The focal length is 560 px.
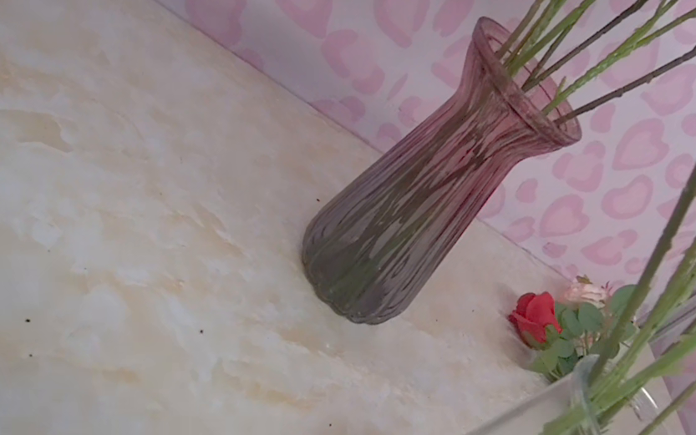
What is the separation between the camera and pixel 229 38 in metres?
0.64

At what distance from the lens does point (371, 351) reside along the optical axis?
45.0 cm

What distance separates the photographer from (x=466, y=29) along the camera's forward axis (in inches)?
24.79

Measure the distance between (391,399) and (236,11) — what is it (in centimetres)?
39.9

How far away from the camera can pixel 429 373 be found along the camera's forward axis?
0.47m

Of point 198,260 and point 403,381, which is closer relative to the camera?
point 198,260

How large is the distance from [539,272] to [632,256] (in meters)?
0.19

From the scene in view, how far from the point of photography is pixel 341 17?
0.62m

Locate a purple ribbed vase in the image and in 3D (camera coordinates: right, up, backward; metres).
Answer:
(420, 209), at (0.053, 0.003, -0.402)

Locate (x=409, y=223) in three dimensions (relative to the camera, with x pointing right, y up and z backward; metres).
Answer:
(0.046, -0.006, -0.407)

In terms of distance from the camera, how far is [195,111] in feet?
1.68

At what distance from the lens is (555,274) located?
0.79 metres

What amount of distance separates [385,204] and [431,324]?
0.522ft

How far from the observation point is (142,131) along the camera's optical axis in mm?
458

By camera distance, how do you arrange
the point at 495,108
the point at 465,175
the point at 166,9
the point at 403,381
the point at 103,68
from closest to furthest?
the point at 495,108, the point at 465,175, the point at 403,381, the point at 103,68, the point at 166,9

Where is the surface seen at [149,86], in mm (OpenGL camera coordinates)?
(-153, 91, -496)

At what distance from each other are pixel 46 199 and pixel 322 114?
0.33 m

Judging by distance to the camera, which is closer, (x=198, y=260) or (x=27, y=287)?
(x=27, y=287)
